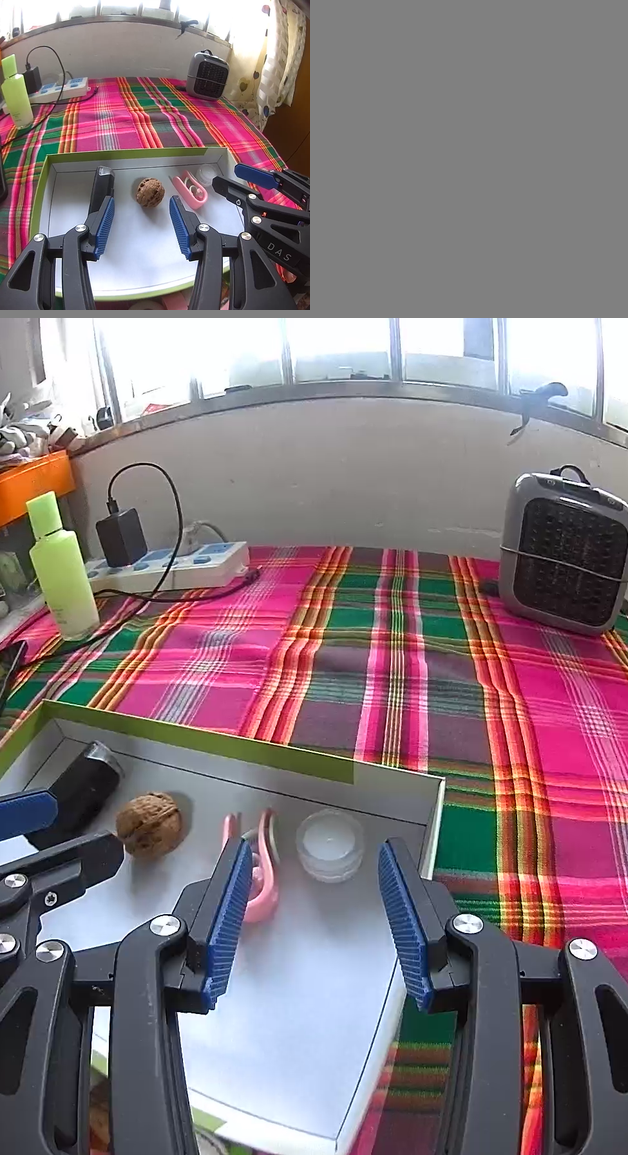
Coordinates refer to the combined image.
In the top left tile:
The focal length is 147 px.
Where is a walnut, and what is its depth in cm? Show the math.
Pixel: (150, 192)
Endpoints: (147, 207), (154, 178)
Apparent size = √((154 − 147)² + (207 − 178)²) = 30 px
Physical size ≈ 3.1 cm
Distance from the camera = focal length × physical size / apparent size = 147 × 3.1 / 30 = 15.2 cm
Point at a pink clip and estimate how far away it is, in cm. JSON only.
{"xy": [192, 191], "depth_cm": 16.5}
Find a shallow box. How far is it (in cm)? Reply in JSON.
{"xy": [118, 153], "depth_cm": 16.3}
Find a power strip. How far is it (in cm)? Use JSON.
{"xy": [60, 89], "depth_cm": 28.1}
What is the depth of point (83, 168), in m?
0.171
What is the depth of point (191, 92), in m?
0.350
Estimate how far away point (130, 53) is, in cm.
41.5
